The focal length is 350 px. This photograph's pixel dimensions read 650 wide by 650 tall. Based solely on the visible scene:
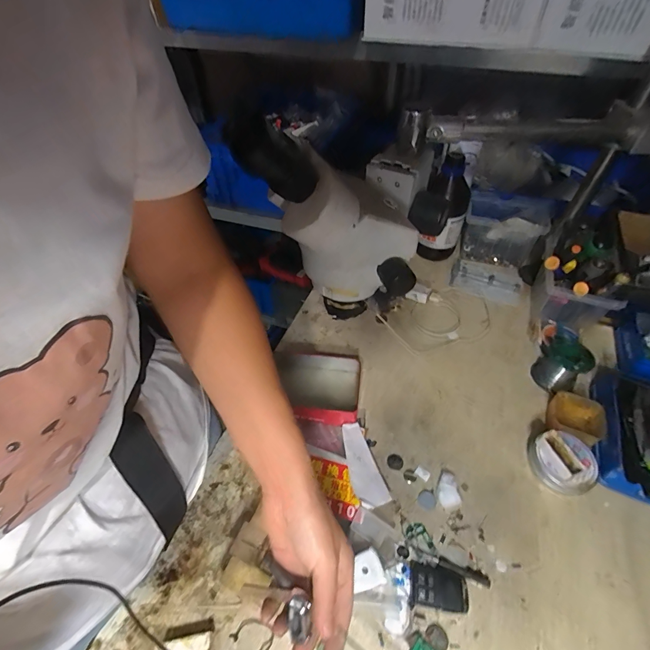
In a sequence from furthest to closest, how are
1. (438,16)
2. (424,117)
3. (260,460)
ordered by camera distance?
1. (438,16)
2. (424,117)
3. (260,460)

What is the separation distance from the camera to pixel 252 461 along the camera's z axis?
0.952ft

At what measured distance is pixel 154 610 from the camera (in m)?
0.331

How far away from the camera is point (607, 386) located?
0.466m

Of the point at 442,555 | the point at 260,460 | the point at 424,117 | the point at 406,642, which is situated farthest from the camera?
the point at 424,117

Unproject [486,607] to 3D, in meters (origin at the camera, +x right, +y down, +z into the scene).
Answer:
(0.151, 0.264, 0.330)

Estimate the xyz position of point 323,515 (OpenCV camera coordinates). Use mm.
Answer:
(-1, 146, 270)

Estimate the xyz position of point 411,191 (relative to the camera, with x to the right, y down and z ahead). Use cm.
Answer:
(10.4, -15.9, 42.2)

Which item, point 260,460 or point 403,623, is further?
point 403,623

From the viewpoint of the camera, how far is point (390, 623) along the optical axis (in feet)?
1.044

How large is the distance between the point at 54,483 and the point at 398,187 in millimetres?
420

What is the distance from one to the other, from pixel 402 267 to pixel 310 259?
0.313 ft

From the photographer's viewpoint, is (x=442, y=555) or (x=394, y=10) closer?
(x=442, y=555)

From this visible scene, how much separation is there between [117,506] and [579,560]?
1.423 ft

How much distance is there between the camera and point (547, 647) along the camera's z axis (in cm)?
31.3

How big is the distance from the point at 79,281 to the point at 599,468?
1.654ft

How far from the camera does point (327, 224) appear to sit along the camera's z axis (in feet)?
1.017

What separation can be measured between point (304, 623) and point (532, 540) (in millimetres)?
249

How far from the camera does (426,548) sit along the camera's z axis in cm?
36.1

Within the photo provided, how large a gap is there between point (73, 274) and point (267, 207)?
67.2 cm

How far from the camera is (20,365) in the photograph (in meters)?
0.145

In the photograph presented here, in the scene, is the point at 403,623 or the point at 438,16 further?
the point at 438,16

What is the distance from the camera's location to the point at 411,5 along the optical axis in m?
0.486
